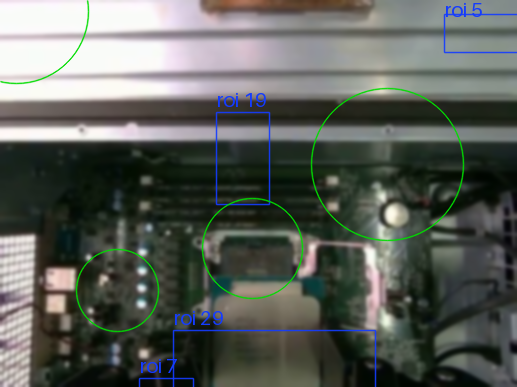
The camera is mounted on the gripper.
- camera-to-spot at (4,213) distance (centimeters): 22.1
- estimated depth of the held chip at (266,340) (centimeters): 15.4
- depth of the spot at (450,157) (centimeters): 28.2
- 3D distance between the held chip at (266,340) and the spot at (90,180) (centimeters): 22.8
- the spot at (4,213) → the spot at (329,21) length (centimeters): 30.2
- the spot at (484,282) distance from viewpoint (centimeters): 32.7
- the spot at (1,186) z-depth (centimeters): 20.0
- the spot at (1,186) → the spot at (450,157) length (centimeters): 29.1
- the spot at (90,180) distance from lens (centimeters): 31.6
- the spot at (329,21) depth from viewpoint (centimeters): 34.9
